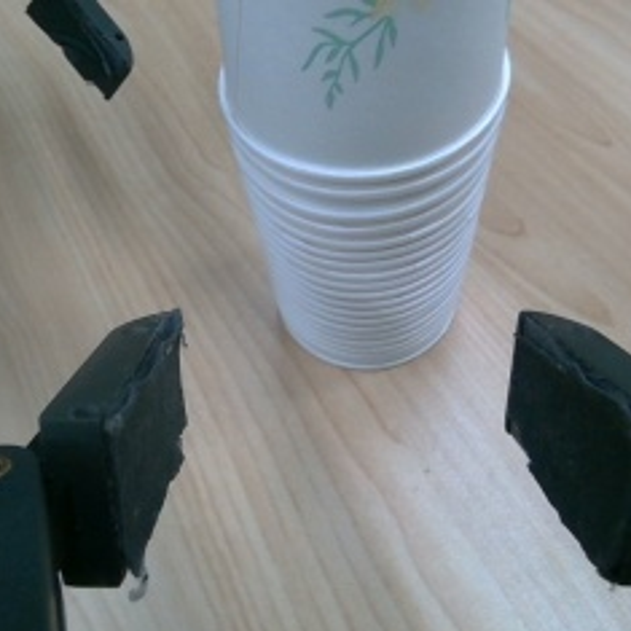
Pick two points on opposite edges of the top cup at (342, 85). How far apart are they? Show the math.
Physical span ≈ 6.0 cm
Opposite edges: (226, 85), (498, 85)
Span in pixels = 498 - 226 = 272 px
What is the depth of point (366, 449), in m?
0.211
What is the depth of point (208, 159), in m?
0.285
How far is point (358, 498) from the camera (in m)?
0.203
